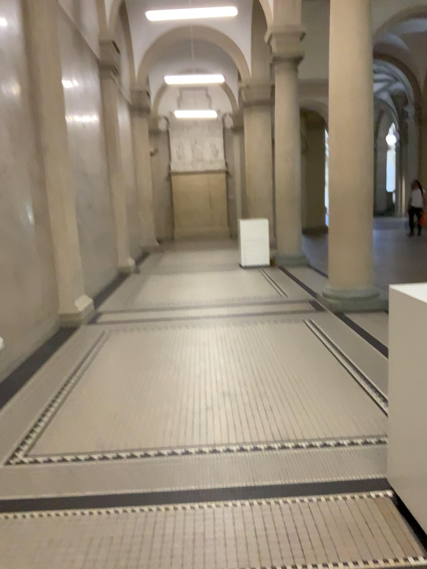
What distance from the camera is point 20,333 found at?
14.9 ft

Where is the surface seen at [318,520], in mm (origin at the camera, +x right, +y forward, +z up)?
(456, 2109, -1046)

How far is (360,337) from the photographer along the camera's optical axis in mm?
4633

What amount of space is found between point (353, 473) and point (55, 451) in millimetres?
1691

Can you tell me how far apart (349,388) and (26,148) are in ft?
12.8

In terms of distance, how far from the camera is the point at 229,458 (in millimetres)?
2656

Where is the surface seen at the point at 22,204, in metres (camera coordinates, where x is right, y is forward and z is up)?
(-1.90, 4.73, 0.77)

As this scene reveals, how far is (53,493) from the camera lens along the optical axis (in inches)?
95.4

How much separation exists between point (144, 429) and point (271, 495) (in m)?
1.03

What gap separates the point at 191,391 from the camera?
3600mm

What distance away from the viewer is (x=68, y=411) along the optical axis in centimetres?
335

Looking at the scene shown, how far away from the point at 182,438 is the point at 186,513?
0.71 m

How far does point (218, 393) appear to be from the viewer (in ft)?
11.6

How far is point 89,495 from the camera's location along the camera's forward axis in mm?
2383

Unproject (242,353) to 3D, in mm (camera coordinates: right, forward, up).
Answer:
(258, 4414, -651)

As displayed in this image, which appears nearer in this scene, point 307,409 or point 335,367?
point 307,409

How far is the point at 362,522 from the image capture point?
208cm

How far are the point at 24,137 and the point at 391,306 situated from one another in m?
4.18

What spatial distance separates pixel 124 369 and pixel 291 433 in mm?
1769
